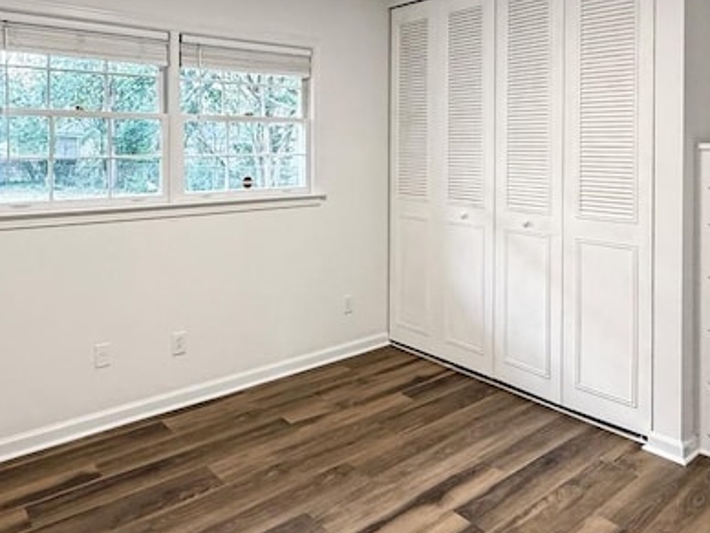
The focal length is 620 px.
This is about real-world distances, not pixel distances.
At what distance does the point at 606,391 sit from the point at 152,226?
8.27 ft

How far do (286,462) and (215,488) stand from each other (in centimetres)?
36

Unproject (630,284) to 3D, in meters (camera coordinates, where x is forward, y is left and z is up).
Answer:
(3.10, -1.35, -0.09)

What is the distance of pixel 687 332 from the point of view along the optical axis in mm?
2952

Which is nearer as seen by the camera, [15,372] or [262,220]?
[15,372]

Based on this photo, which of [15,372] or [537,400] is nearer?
[15,372]

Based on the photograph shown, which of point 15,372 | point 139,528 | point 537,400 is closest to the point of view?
point 139,528

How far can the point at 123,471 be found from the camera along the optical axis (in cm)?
279

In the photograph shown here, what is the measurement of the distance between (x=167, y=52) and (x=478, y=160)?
75.2 inches

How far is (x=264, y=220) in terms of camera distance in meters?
3.75

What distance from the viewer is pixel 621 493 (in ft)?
8.73

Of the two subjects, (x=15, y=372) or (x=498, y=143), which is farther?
(x=498, y=143)

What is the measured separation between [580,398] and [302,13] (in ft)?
9.04

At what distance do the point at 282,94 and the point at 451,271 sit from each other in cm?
157

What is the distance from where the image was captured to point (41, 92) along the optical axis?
289cm

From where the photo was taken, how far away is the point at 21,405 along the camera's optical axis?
9.56 feet

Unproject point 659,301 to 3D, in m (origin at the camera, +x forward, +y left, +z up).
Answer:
(2.98, -1.43, -0.16)

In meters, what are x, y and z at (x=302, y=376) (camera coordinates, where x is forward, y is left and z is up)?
(3.95, 0.33, -0.69)

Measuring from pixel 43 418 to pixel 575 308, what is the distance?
109 inches

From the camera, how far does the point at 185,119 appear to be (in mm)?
3372

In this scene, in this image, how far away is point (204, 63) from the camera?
11.1ft

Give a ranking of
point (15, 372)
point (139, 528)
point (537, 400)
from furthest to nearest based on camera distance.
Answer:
point (537, 400) → point (15, 372) → point (139, 528)

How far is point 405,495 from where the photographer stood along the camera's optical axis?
262cm
